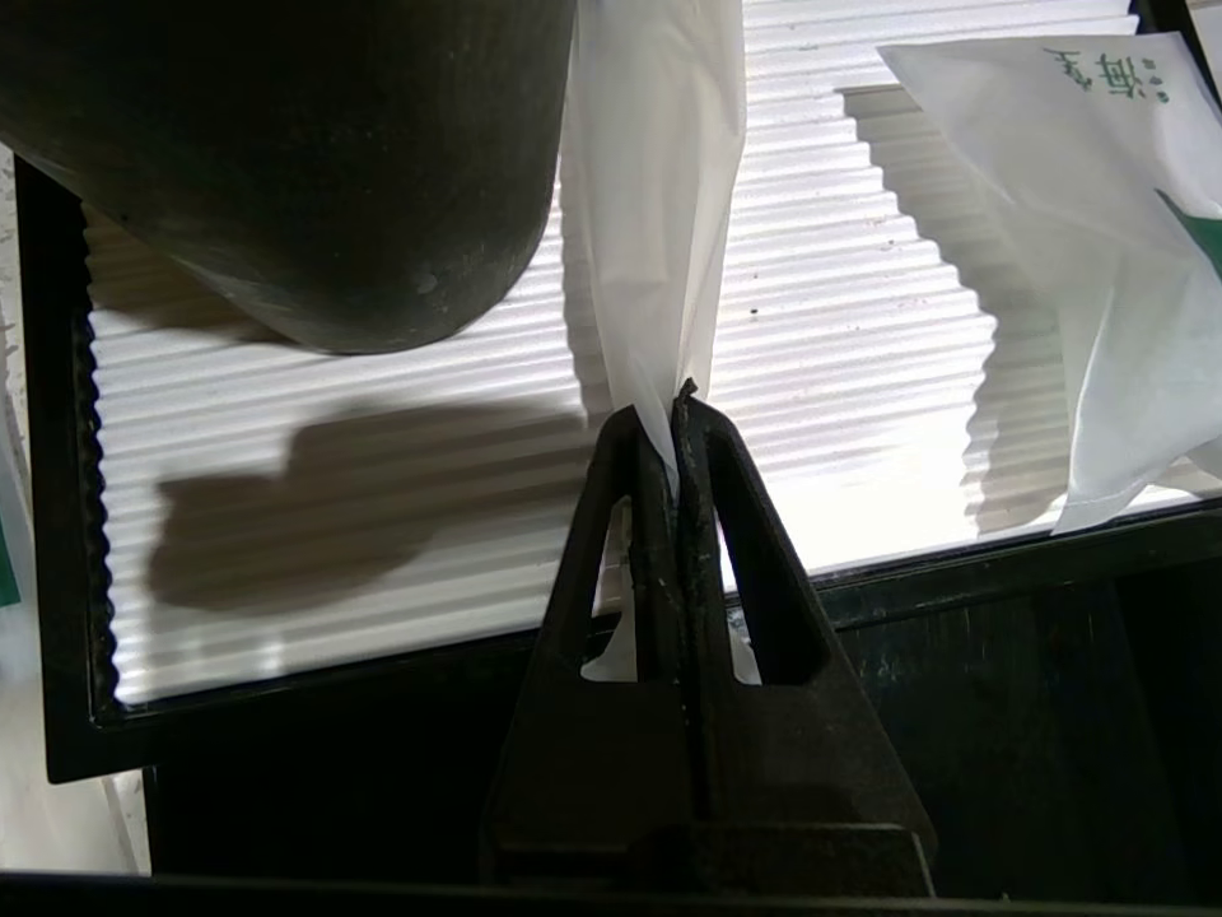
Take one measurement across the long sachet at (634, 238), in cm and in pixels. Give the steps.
Real size ≈ 2.7 cm
Opposite edges: (563, 231), (725, 248)
Size in the image = sqrt((725 - 563)^2 + (248 - 231)^2) = 163 px
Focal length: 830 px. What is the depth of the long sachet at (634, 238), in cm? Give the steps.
Depth = focal length * real size / size in the image = 830 * 2.7 / 163 = 13.7 cm
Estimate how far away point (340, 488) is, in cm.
13.0
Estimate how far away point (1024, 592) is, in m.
0.133
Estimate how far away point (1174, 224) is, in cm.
11.3
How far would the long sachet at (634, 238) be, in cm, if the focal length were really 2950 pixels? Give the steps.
Depth = focal length * real size / size in the image = 2950 * 2.7 / 163 = 48.9 cm
